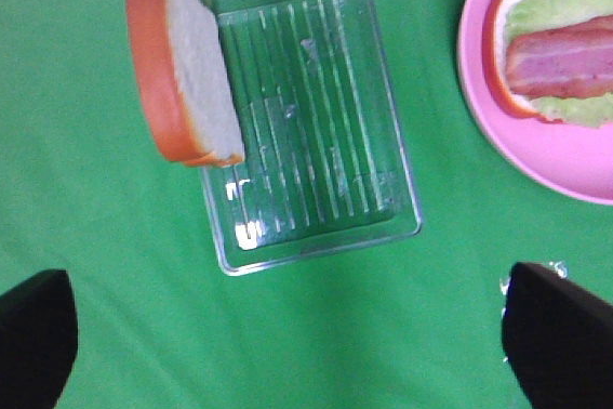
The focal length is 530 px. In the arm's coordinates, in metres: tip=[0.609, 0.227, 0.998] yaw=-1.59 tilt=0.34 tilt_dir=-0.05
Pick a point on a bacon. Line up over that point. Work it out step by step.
Bacon: at (586, 60)
Spot straight below the gripper: (278, 200)
Offset right in the picture ≈ 0.202 m
Offset up in the picture ≈ 0.098 m
Picture right, in the arm's axes = (cos(yaw), sin(yaw)) = (cos(-1.59), sin(-1.59)) = (-0.019, -1.000)
Picture up, in the arm's axes = (-sin(yaw), cos(yaw)) = (1.000, -0.019)
Move = offset right × picture right + offset up × picture up = 0.202 × (-0.019, -1.000) + 0.098 × (1.000, -0.019) = (0.094, -0.204) m
Target = tip + move = (0.609, 0.227) + (0.094, -0.204) = (0.703, 0.023) m
Distance to move = √(0.094² + (-0.204)²) = 0.225 m
Already lined up (within 0.02 m)? 0.225 ≥ 0.02, so no
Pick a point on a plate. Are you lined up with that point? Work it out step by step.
Plate: at (588, 165)
Spot straight below the gripper: (278, 200)
Offset right in the picture ≈ 0.218 m
Offset up in the picture ≈ 0.029 m
Picture right, in the arm's axes = (cos(yaw), sin(yaw)) = (cos(-1.59), sin(-1.59)) = (-0.019, -1.000)
Picture up, in the arm's axes = (-sin(yaw), cos(yaw)) = (1.000, -0.019)
Move = offset right × picture right + offset up × picture up = 0.218 × (-0.019, -1.000) + 0.029 × (1.000, -0.019) = (0.025, -0.219) m
Target = tip + move = (0.609, 0.227) + (0.025, -0.219) = (0.634, 0.008) m
Distance to move = √(0.025² + (-0.219)²) = 0.220 m
Lined up (within 0.02 m)? 0.220 ≥ 0.02, so no
